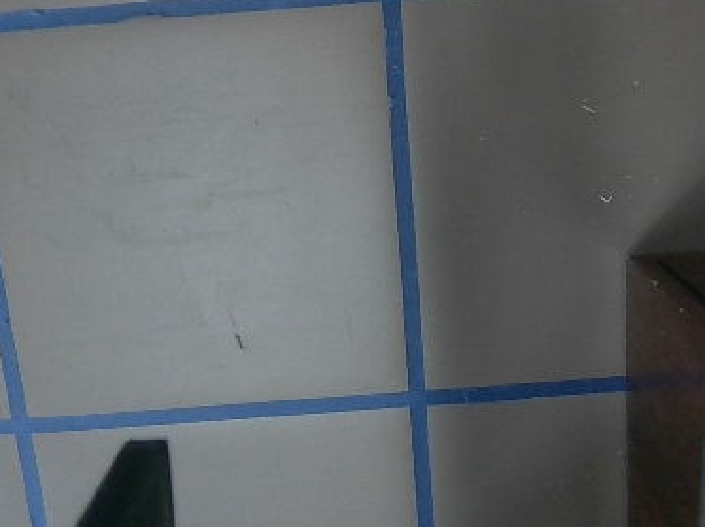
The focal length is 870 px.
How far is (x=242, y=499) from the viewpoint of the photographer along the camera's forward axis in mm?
540

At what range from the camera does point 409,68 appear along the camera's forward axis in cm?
47.4

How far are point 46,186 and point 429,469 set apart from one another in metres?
0.278

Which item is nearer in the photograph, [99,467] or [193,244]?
[193,244]

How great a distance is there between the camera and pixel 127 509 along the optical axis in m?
0.125

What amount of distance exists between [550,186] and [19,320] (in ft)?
1.037

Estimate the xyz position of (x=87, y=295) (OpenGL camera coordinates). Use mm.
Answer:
(-153, -18, -513)

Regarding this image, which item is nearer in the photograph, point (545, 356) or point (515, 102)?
point (515, 102)

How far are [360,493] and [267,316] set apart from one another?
12.3cm

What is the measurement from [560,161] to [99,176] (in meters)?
0.260

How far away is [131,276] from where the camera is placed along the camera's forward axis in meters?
0.509

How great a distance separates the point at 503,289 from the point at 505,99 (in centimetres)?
10.9

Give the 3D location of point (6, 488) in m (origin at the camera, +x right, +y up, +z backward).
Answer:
(-0.209, -0.136, -0.544)

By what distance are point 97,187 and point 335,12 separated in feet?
0.548

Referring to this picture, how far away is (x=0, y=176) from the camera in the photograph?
1.629ft

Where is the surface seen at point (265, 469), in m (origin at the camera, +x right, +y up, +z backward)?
(-0.052, -0.123, -0.535)

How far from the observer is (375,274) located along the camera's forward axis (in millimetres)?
503

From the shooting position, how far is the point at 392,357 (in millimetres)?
515

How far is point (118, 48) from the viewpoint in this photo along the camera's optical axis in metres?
0.477

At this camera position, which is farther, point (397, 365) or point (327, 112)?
point (397, 365)

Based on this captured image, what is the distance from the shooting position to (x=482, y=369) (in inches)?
20.27
